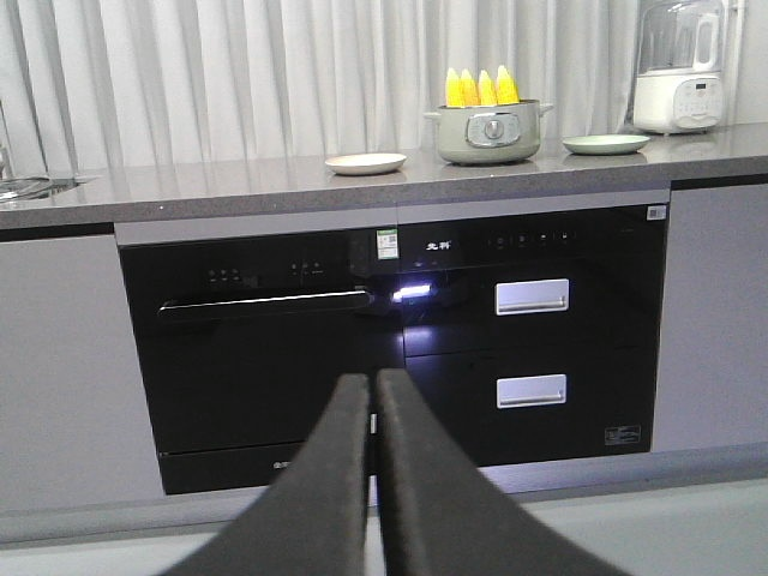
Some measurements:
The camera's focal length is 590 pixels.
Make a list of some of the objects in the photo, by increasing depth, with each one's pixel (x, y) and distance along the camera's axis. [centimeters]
1. silver cooking pot: [479, 135], 132.5 cm
2. black built-in oven: [531, 336], 136.3 cm
3. white shallow bowl: [600, 144], 138.3 cm
4. yellow corn cob: [507, 90], 145.0 cm
5. yellow corn cob: [453, 82], 145.4 cm
6. yellow corn cob: [469, 89], 147.5 cm
7. yellow corn cob: [487, 95], 148.1 cm
8. white shallow bowl: [375, 162], 148.2 cm
9. white curtain: [85, 84], 174.3 cm

